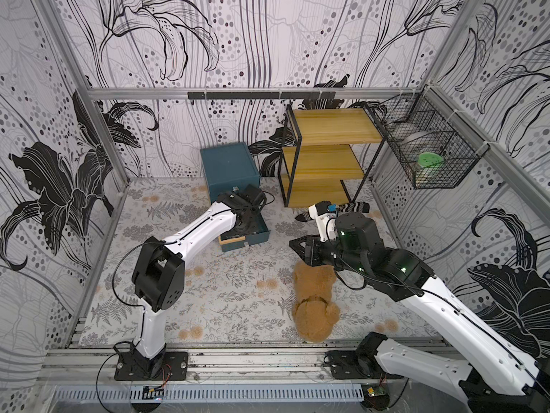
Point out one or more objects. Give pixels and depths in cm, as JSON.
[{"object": "yellow square brooch box", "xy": [224, 239], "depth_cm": 89.7}, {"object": "teal yellow drawer cabinet", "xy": [225, 170], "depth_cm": 95.7}, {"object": "black white striped sock", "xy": [360, 207], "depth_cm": 110.3}, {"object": "aluminium base rail", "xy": [62, 364], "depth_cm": 77.2}, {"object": "wooden black-framed shelf rack", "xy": [312, 169], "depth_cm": 100.4}, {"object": "green lidded cup", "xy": [426, 159], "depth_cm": 80.9}]
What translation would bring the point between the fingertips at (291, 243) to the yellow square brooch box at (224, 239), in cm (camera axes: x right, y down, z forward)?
-18.5, 1.9, 21.3
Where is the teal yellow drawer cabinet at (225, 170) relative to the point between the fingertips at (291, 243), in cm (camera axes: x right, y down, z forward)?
-18.3, -22.1, 27.3
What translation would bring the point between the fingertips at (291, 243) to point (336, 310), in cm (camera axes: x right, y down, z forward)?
13.9, 20.0, 6.0
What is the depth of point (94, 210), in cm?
102.0
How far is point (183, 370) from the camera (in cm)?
74.5
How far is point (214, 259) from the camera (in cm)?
97.7
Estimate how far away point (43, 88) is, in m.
0.75
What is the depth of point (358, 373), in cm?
73.4
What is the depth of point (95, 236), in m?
1.03
